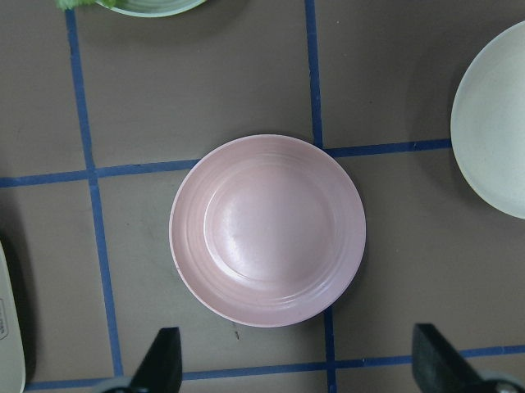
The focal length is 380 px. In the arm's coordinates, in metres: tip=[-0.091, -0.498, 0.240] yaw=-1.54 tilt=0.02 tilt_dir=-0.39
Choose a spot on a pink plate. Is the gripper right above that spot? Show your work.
Pink plate: pixel (267, 220)
Going straight down, the gripper lands at: (276, 228)
Gap right in the picture ≈ -0.010 m
Gap up in the picture ≈ 0.009 m
Picture right, in the arm's axes = (cos(yaw), sin(yaw)) = (cos(-1.54), sin(-1.54)) = (0.031, -1.000)
Picture up, in the arm's axes = (-sin(yaw), cos(yaw)) = (1.000, 0.031)
Move = gap right × picture right + gap up × picture up = -0.010 × (0.031, -1.000) + 0.009 × (1.000, 0.031) = (0.009, 0.010) m
Target = tip + move = (-0.091, -0.498) + (0.009, 0.010) = (-0.082, -0.488) m
Length of the move = √(0.009² + 0.010²) = 0.013 m
Lined up (within 0.02 m)? 0.013 < 0.02, so yes
